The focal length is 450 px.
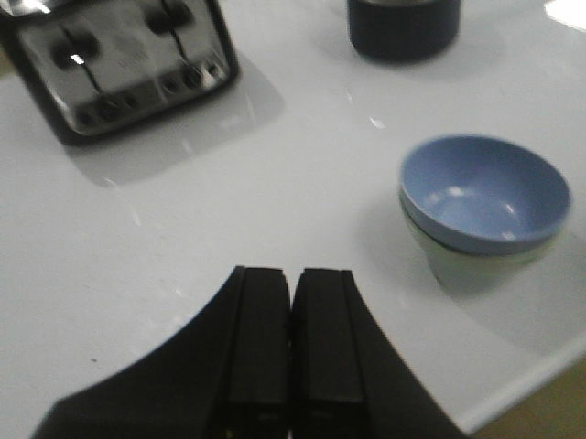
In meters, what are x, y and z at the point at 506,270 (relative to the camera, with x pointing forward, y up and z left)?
(0.356, -0.056, -0.167)

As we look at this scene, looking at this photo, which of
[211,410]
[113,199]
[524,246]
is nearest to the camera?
[211,410]

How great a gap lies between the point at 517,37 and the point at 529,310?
1.455 feet

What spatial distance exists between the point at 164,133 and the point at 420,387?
1.915ft

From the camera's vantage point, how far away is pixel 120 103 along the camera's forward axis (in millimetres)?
584

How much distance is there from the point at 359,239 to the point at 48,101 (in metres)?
0.406

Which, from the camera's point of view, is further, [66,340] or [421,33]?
[421,33]

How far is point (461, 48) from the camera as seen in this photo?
0.649 metres

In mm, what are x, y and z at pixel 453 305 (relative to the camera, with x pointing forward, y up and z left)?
(378, -89, -134)

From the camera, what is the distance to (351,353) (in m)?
0.083

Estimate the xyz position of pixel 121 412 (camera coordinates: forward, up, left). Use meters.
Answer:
(0.061, -0.029, 0.023)

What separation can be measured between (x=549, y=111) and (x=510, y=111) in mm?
42

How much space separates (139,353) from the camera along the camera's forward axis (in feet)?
1.278

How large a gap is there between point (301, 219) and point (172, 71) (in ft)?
0.932

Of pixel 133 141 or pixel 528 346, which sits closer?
pixel 528 346

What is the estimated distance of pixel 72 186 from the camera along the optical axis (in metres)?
0.565

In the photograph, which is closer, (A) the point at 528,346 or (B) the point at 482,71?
(A) the point at 528,346

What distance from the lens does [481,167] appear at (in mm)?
430

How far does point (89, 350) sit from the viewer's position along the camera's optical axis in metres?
0.399

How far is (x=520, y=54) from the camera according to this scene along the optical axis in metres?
0.617

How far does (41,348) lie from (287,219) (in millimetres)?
255

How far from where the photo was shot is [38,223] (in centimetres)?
52.6

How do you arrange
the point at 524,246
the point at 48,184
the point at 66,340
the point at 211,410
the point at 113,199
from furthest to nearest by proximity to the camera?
the point at 48,184
the point at 113,199
the point at 66,340
the point at 524,246
the point at 211,410
